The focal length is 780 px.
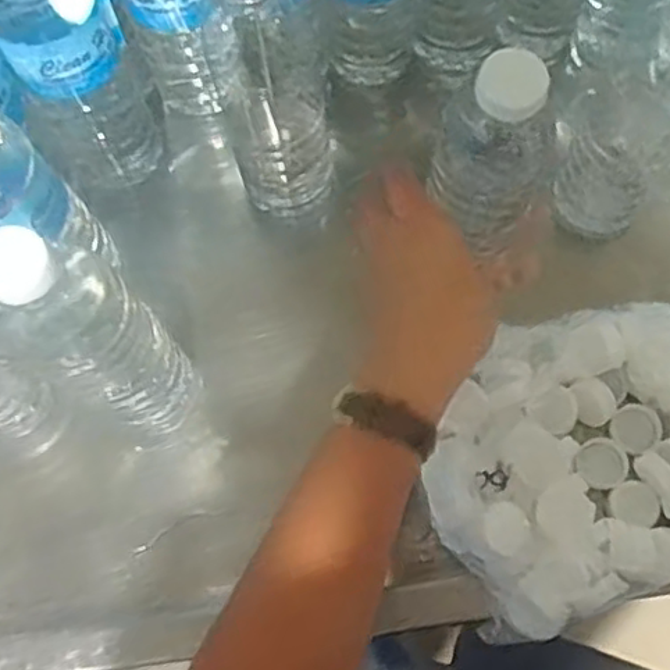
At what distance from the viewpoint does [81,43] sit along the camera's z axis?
0.439 metres

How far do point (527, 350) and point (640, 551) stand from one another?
0.136 metres

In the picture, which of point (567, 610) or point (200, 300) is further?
point (200, 300)

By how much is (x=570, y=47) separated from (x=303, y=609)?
46.3 cm

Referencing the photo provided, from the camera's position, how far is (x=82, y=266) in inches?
19.53

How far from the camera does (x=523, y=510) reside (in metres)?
0.444

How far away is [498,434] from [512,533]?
0.064 meters

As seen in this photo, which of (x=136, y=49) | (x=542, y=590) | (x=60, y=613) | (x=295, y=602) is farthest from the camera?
(x=136, y=49)

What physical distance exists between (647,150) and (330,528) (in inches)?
16.54

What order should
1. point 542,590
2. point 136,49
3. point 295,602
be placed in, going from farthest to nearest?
1. point 136,49
2. point 542,590
3. point 295,602

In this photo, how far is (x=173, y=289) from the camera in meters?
0.560

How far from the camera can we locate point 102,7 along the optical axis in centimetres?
44.4

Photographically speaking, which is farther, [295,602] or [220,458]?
[220,458]

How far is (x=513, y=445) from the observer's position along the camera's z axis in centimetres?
45.7

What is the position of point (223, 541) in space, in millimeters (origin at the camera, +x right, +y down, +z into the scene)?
(-71, 131, 499)

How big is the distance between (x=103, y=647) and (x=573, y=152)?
0.435m

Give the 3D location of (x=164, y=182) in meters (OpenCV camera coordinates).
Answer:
(-0.123, -0.110, 0.582)

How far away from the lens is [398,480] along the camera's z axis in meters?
0.359

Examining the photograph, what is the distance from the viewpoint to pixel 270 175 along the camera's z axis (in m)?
0.512

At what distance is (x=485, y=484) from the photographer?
447 millimetres

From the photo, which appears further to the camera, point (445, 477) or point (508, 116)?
point (445, 477)

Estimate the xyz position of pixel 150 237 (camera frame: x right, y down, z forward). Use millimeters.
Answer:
(-129, -68, 562)

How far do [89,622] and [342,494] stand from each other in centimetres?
22.4
